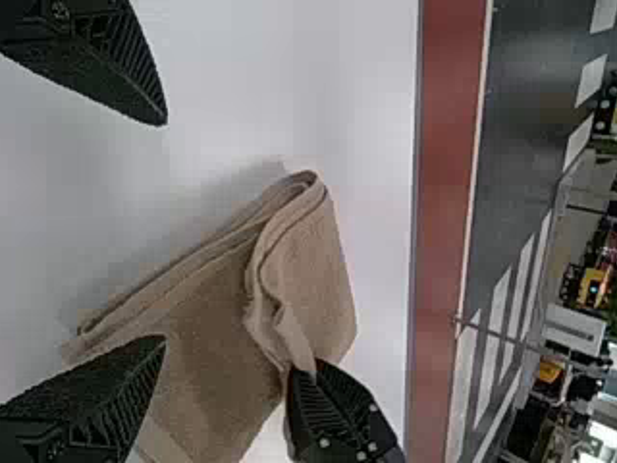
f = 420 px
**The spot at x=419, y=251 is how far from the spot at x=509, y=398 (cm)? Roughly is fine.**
Around 552 centimeters.

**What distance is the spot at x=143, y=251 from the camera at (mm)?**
Approximately 275 millimeters.

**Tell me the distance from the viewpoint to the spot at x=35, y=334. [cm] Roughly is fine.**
Depth: 24 centimeters.

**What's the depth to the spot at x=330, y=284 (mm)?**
The depth is 357 millimeters.

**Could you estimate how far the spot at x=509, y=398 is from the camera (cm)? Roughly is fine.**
The camera is 671 centimeters from the spot at x=509, y=398.

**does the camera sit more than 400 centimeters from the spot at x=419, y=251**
No.

